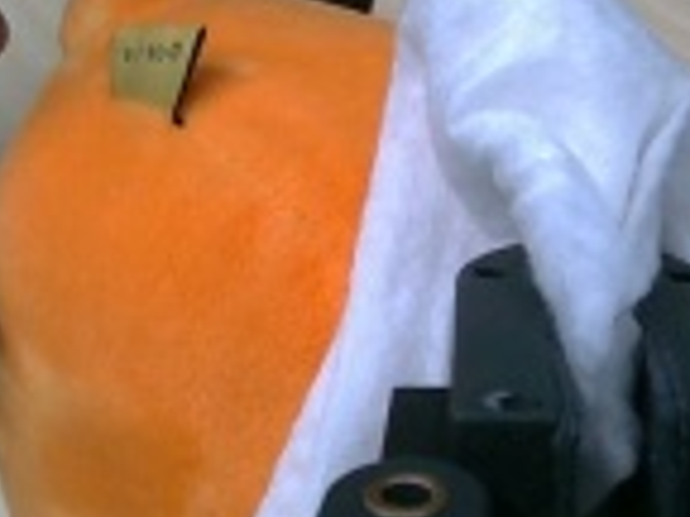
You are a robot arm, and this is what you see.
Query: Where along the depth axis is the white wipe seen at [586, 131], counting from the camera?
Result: 10.6 cm
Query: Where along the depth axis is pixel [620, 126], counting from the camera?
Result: 10.6 cm
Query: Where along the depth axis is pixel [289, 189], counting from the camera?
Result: 11.8 cm
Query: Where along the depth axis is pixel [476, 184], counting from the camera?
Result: 11.0 cm
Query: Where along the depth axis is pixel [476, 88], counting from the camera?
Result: 11.2 cm
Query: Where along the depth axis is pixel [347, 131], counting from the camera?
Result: 12.5 cm
